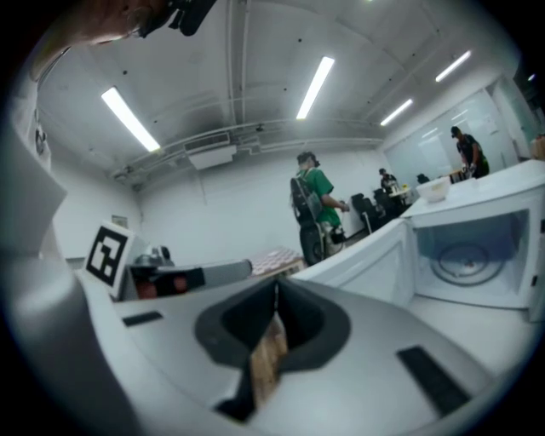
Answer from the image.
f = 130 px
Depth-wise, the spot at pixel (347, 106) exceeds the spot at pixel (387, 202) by 0.47 m.
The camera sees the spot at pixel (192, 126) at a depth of 2.09 m.
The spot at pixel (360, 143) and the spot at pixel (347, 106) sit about 1.39 m from each other.
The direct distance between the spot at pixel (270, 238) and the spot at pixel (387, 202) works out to 2.95 m.
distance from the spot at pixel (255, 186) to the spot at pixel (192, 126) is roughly 1.93 m
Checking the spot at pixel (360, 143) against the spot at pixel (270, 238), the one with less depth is the spot at pixel (270, 238).
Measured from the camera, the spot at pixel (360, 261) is 0.20 m away.
